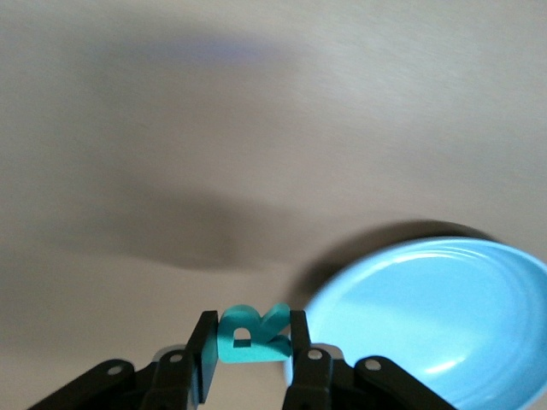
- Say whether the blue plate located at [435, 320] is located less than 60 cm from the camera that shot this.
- yep
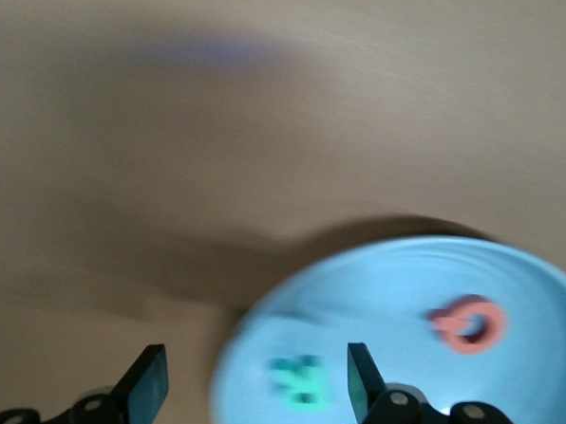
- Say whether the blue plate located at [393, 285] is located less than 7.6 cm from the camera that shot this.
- nope
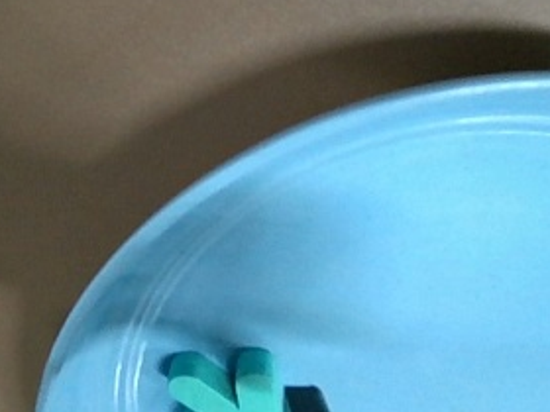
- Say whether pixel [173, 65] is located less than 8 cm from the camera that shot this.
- nope
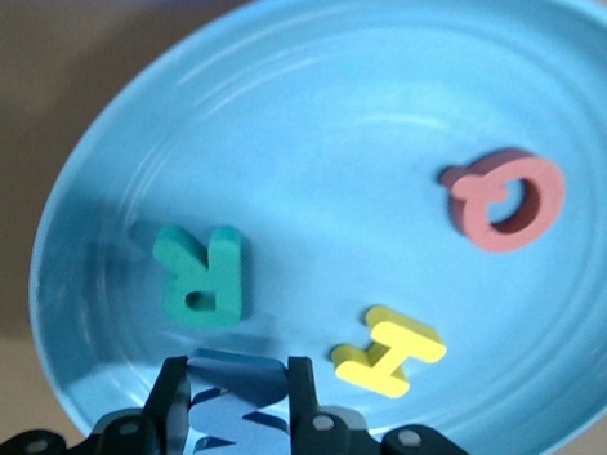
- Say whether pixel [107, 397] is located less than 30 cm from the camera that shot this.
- yep
